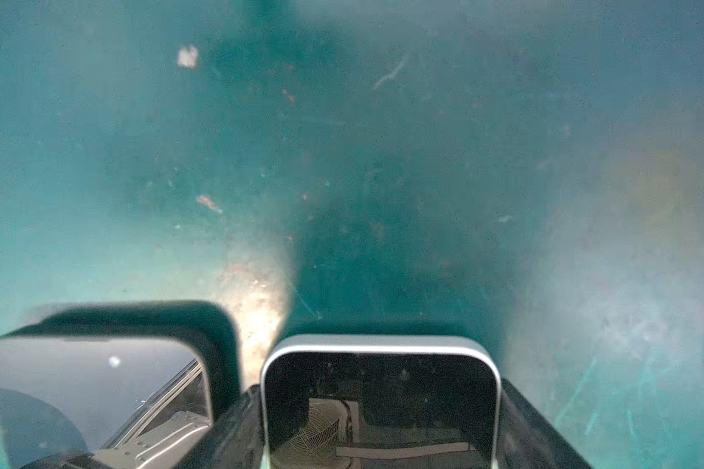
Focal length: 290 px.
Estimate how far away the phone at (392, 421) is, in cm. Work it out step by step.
Physical size ~ 7.0 cm
Endpoints: (263, 421), (497, 421)
Size in the image = 497 - 263 = 234 px
Depth = focal length * physical size / size in the image = 290 * 7.0 / 234 = 8.7 cm
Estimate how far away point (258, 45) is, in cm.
8.1
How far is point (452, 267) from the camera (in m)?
0.090
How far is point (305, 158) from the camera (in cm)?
8.6
